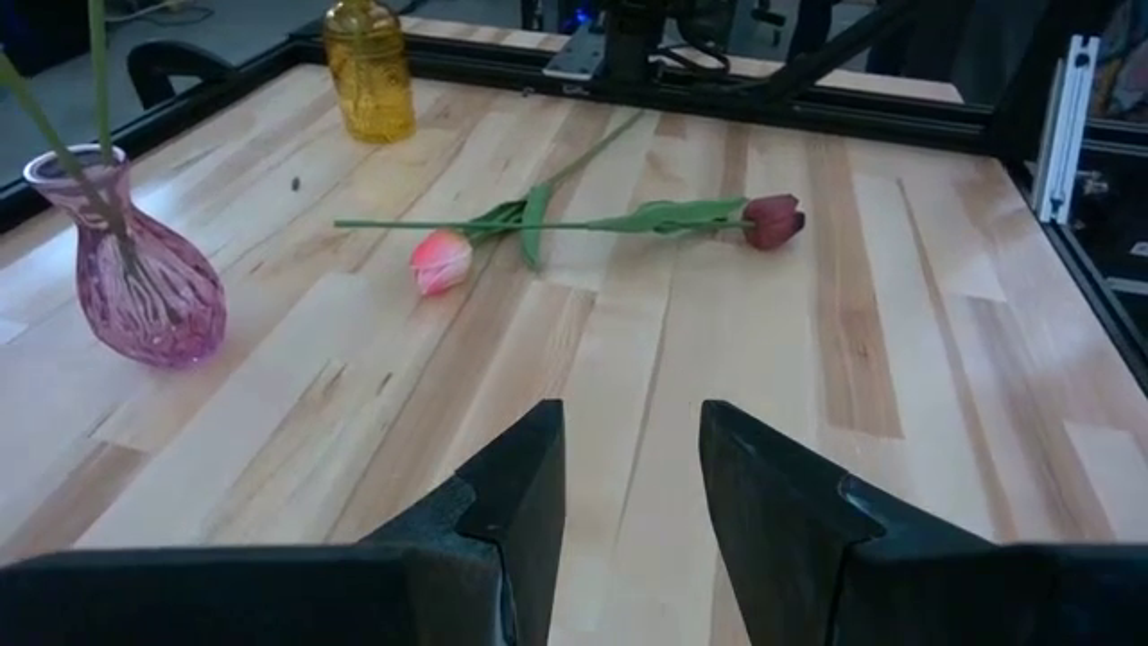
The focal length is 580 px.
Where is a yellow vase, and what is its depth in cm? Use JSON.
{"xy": [368, 72], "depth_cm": 47.7}
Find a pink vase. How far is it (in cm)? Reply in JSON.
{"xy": [133, 270], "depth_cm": 27.1}
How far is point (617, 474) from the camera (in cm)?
27.7
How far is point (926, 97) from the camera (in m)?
0.584
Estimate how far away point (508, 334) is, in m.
0.343
